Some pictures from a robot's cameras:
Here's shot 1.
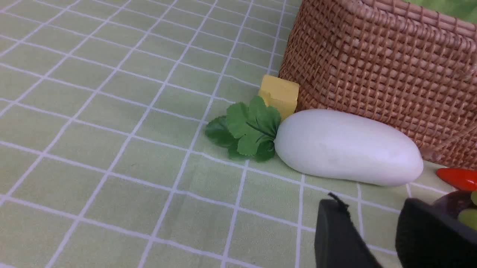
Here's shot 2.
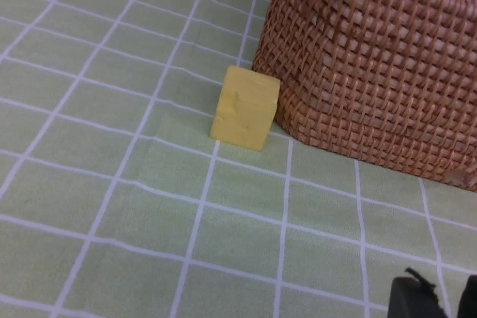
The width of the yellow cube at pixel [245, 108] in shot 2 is 3.4 centimetres.
